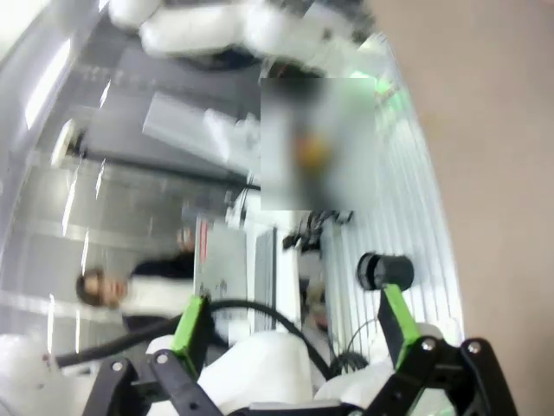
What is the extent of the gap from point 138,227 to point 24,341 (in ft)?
7.691

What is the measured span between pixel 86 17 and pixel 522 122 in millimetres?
4121

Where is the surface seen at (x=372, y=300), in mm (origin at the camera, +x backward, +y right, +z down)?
(-685, 223, 203)

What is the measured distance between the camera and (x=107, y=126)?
2613 mm

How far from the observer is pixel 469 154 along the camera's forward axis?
369 mm

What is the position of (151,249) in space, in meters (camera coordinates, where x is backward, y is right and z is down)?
(-2.451, -1.053, 0.300)

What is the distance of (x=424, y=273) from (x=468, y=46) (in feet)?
1.404

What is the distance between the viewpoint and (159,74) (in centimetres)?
311.9

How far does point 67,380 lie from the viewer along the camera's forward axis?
0.909ft

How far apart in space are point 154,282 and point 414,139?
4.379 ft

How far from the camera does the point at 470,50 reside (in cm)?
37.0

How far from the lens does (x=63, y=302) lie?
1922 millimetres

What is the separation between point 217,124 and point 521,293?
97.5cm

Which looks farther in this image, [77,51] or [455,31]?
[77,51]

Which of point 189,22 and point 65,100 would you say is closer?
point 189,22

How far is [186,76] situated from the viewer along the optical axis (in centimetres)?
329.1

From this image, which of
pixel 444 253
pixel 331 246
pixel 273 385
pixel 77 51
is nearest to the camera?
pixel 273 385

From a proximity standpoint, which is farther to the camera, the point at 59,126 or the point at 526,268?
the point at 59,126

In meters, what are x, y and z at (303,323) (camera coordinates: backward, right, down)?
(-0.803, 0.071, 0.298)

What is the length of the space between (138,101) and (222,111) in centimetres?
95.7

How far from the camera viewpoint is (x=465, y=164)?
375 mm

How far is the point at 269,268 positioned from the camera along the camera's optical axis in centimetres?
95.2

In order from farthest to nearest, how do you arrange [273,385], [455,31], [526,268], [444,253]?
[444,253], [455,31], [273,385], [526,268]
